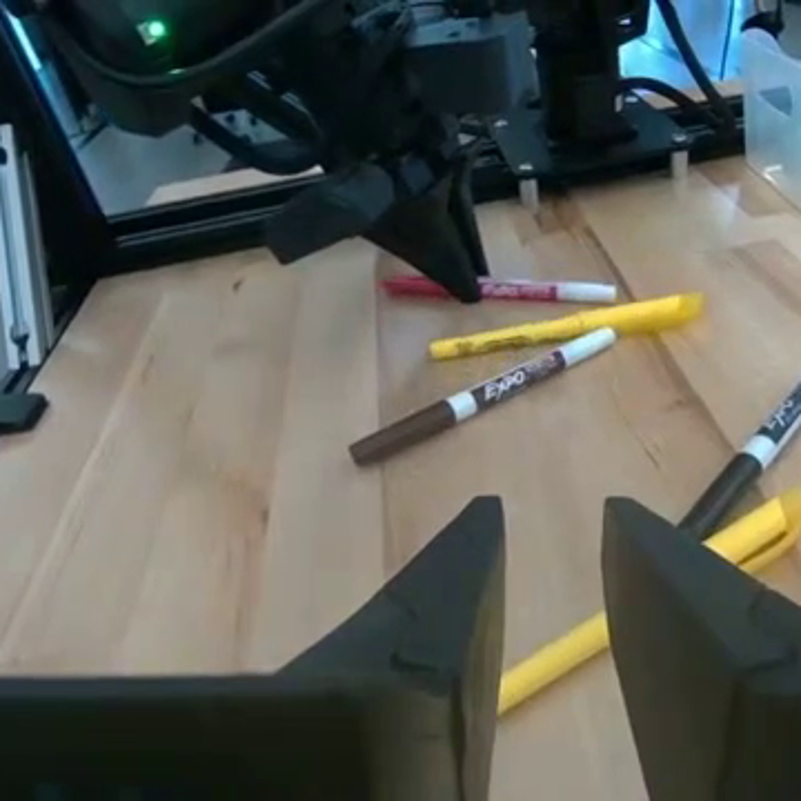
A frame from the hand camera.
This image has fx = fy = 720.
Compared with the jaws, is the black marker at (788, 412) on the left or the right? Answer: right
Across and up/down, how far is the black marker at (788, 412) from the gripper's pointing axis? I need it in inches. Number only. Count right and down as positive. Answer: [4.2, 1.9]
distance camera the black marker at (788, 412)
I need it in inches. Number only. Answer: 11.2
